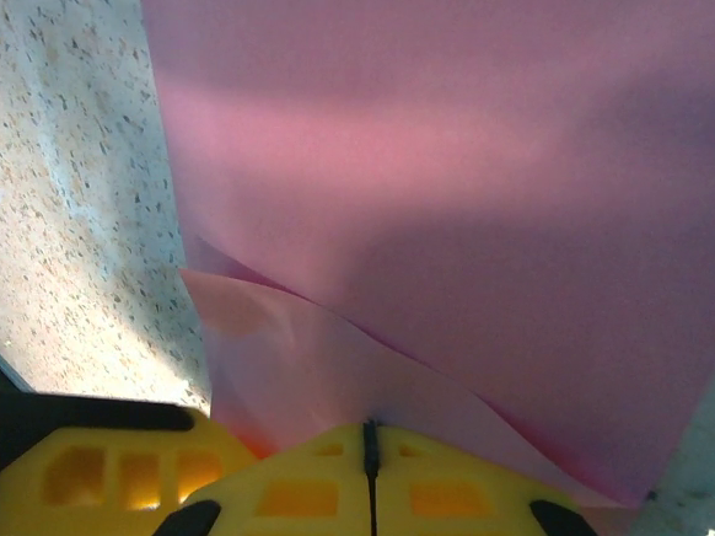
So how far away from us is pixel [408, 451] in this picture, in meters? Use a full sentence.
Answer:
Seen from the camera, pixel [408, 451] lies at a depth of 0.078m.
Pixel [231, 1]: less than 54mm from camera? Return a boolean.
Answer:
False
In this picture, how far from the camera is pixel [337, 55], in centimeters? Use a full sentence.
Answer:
The camera is separated from pixel [337, 55] by 6.4cm.
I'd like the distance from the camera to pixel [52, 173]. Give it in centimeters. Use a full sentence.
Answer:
The distance from the camera to pixel [52, 173] is 14.4cm.
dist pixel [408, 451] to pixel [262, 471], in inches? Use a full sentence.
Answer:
Pixel [408, 451] and pixel [262, 471] sit about 0.9in from each other.
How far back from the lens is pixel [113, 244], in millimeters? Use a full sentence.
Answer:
Pixel [113, 244] has a depth from the camera of 136mm.
